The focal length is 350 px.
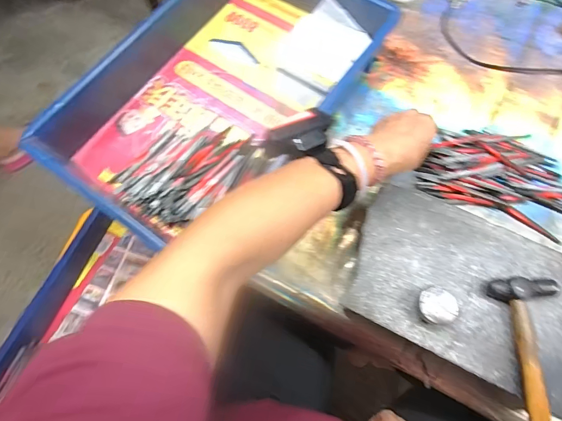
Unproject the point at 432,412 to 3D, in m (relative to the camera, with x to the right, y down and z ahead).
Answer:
(0.226, 0.298, 0.515)

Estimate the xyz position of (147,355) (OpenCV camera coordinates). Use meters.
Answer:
(-0.070, 0.077, 0.197)

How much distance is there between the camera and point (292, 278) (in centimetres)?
43.0

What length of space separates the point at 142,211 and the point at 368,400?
70.4 cm

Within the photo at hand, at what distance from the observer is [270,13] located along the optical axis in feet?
1.834

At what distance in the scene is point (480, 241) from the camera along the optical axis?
14.17 inches

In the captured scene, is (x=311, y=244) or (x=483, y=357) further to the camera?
(x=311, y=244)

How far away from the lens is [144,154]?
49.7 centimetres

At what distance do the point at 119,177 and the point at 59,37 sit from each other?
129.5 cm

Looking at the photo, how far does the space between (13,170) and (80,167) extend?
2.750ft

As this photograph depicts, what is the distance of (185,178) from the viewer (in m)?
0.447

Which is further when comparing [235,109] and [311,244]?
[235,109]

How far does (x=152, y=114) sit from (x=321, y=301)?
35.2 centimetres

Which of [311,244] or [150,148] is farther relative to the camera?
[150,148]

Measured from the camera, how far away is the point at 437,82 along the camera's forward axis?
1.601 feet

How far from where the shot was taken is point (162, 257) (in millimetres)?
255

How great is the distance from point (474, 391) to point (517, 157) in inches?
11.07

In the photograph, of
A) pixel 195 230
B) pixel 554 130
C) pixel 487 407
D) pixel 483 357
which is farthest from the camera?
pixel 554 130

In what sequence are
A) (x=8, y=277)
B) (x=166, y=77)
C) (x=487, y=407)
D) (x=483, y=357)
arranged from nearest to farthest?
(x=483, y=357), (x=487, y=407), (x=166, y=77), (x=8, y=277)

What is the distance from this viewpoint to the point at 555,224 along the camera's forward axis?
0.409m

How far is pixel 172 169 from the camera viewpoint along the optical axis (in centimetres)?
46.1

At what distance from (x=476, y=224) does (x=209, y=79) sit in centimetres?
41.3

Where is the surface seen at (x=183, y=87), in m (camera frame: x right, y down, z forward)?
(-0.141, -0.182, 0.526)
